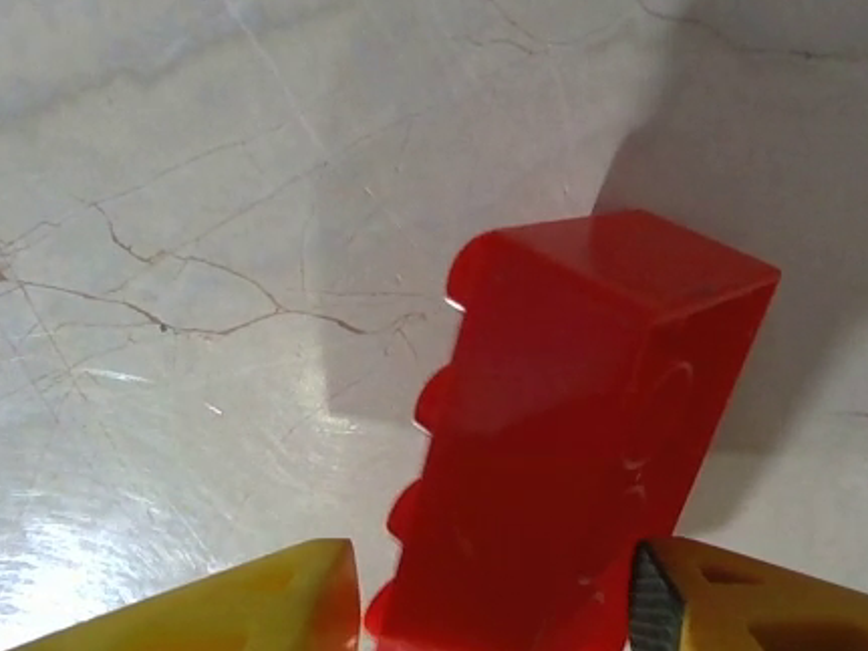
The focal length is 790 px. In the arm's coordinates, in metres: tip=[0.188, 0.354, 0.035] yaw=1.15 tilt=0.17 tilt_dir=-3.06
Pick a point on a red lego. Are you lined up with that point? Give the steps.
Red lego: at (562, 442)
Going straight down, the gripper lands at: (494, 581)
Offset right in the picture ~ 0.008 m
Offset up in the picture ~ 0.027 m
Picture right, in the arm's axes = (cos(yaw), sin(yaw)) = (cos(1.15), sin(1.15)) = (0.408, 0.913)
Picture up, in the arm's axes = (-sin(yaw), cos(yaw)) = (-0.913, 0.408)
Move = offset right * picture right + offset up * picture up = 0.008 * (0.408, 0.913) + 0.027 * (-0.913, 0.408) = (-0.021, 0.018) m
Target = tip + move = (0.188, 0.354) + (-0.021, 0.018) = (0.167, 0.372) m
Distance to move = sqrt((-0.021)**2 + 0.018**2) = 0.028 m
Lined up (within 0.02 m)? 0.028 >= 0.02, so no
